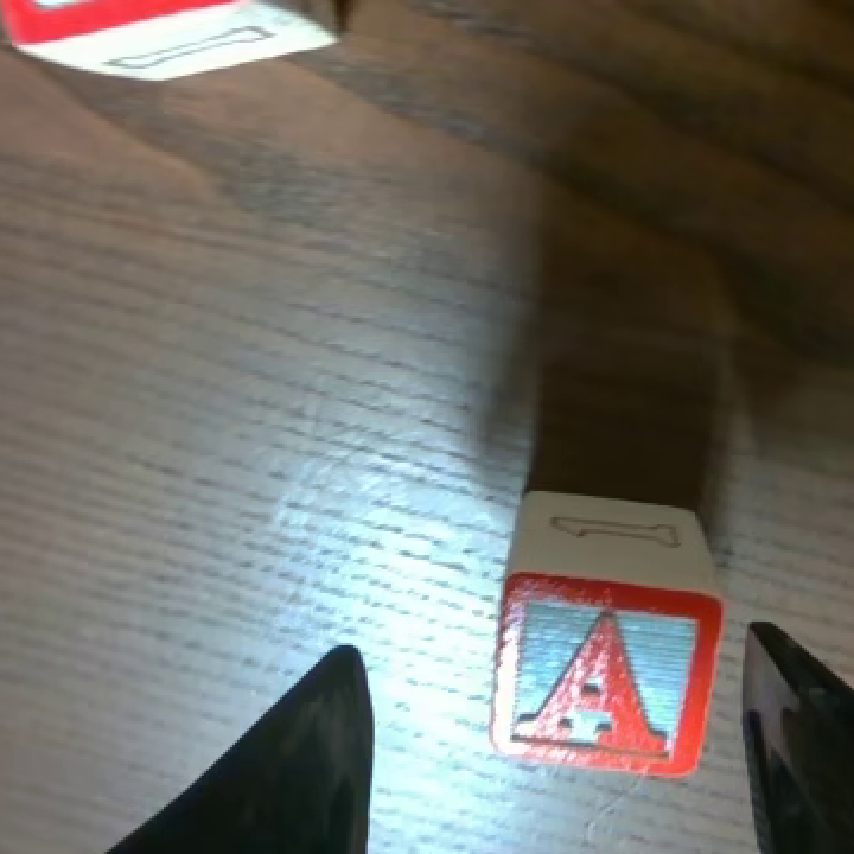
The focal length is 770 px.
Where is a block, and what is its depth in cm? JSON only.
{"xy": [608, 594], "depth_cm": 10.1}
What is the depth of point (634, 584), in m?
0.101
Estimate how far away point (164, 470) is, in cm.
13.3
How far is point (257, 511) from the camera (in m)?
0.134
